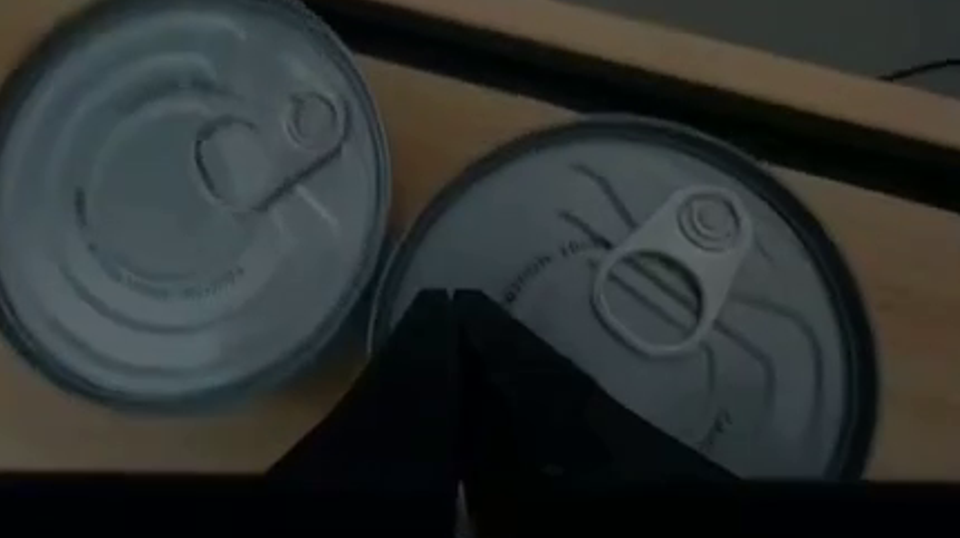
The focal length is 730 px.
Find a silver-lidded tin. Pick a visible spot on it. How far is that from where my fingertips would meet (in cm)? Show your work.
Where the fingertips would meet: pixel (451, 315), depth: about 10.9 cm
Silver-lidded tin: pixel (179, 175), depth: about 14.5 cm
Forward = object depth - fingertip depth = 14.5 - 10.9 = 3.6 cm
Right of the fingertips: about -5.1 cm
Down from the fingertips: about -2.2 cm
Straight-line distance = sqrt(forward^2 + right^2 + down^2) = sqrt(3.6^2 + (-5.1)^2 + (-2.2)^2) = 6.6 cm
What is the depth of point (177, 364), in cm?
13.7
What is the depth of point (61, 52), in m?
0.153
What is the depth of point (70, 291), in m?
0.142
